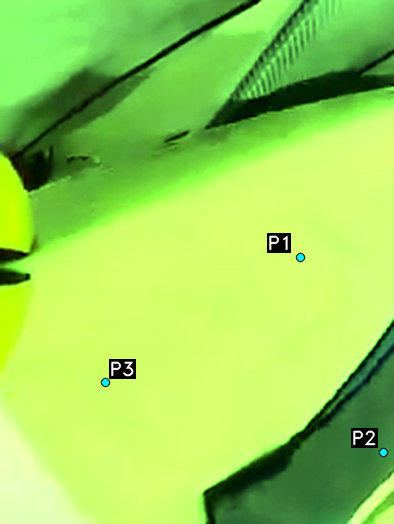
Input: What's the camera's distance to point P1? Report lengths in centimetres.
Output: About 22.9 centimetres.
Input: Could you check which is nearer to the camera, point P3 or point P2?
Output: Point P3.
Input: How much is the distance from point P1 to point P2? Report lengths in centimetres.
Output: About 19.6 centimetres.
